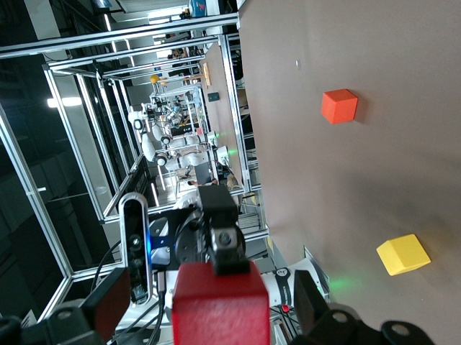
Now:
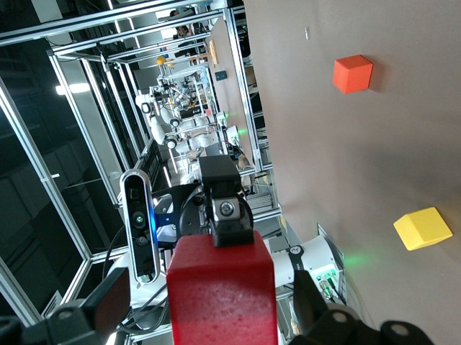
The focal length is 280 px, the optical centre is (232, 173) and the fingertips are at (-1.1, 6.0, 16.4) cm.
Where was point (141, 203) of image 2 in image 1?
[139, 226]
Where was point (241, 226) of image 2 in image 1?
[237, 256]
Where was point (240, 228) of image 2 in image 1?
[236, 258]
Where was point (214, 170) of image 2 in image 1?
[213, 201]
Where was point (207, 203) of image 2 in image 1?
[207, 232]
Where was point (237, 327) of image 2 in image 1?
out of view
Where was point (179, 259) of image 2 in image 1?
[182, 287]
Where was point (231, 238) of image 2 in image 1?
[229, 267]
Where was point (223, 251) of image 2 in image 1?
[222, 280]
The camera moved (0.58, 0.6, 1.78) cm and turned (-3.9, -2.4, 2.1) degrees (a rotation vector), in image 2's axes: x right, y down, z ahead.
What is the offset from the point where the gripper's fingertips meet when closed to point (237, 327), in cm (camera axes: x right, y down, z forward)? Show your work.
Same point in image 1: out of view, so can't triangulate
Depth by eye ≈ 15.0 cm
Right of the camera = (x - centre x) · depth / focal length = (237 - 232) · 15.0 / 280 = 0.3 cm
Down from the camera = (y - centre y) · depth / focal length = (327 - 173) · 15.0 / 280 = 8.2 cm
From the fingertips = (right, down, depth) - fingertips = (0.3, 8.2, 15.0) - (-1.1, 6.0, 16.4) = (1.4, 2.2, -1.4) cm
Is that point where the fingertips would close? no
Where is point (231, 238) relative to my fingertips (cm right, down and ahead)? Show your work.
Same point in image 1: (229, 267)
Lens distortion: small, but the parallax is too slight for a reliable depth
Depth by eye ≈ 16.7 cm
Right of the camera = (x - centre x) · depth / focal length = (231 - 232) · 16.7 / 280 = -0.1 cm
Down from the camera = (y - centre y) · depth / focal length = (238 - 173) · 16.7 / 280 = 3.9 cm
From the fingertips = (right, down, depth) - fingertips = (-0.1, 3.9, 16.7) - (-1.1, 6.0, 16.4) = (1.0, -2.1, 0.3) cm
Is that point where the fingertips would close? no
